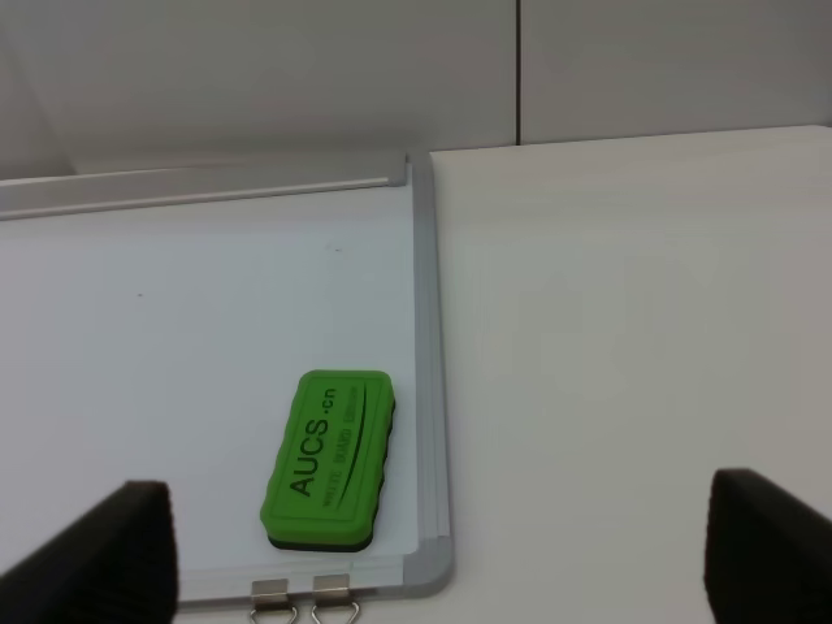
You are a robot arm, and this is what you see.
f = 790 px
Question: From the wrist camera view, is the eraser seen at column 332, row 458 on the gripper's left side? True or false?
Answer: True

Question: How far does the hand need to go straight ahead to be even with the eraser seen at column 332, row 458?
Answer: The eraser seen at column 332, row 458: 26.3 cm.

